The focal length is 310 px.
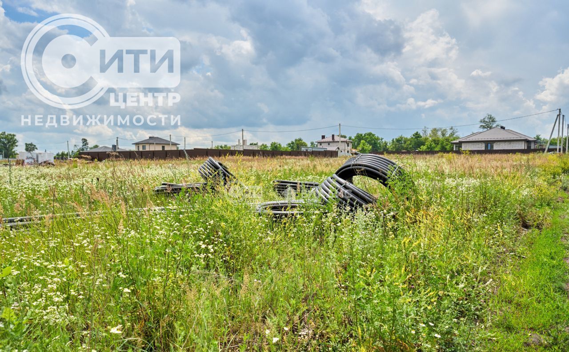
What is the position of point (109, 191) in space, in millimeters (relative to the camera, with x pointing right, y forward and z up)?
(-3205, 5730, -281)

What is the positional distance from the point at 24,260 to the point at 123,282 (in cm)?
166

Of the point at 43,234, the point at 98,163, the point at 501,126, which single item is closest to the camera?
the point at 43,234

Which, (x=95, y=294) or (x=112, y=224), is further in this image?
(x=112, y=224)

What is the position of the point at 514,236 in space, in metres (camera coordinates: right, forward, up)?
(4.00, 5.43, -1.05)

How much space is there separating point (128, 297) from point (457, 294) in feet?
8.68

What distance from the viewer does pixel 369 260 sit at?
121 inches

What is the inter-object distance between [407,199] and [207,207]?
11.1ft

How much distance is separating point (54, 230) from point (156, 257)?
2.14m

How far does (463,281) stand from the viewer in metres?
2.96

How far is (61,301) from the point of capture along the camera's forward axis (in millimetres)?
2467

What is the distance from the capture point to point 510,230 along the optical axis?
486cm

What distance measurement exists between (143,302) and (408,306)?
1946 mm

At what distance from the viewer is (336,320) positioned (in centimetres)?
244

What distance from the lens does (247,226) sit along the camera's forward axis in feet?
12.0

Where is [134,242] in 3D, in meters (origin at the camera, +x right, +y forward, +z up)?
(-1.46, 3.03, -0.64)

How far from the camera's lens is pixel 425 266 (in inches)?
127

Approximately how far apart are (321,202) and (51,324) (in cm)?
392

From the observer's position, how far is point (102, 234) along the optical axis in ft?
12.1

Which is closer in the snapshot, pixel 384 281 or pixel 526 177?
pixel 384 281

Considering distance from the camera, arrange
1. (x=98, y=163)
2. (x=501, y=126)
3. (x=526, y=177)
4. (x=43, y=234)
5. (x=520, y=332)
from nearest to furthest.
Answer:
(x=520, y=332) < (x=43, y=234) < (x=526, y=177) < (x=98, y=163) < (x=501, y=126)

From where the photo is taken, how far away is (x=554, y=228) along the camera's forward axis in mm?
6133

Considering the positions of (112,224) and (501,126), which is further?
(501,126)
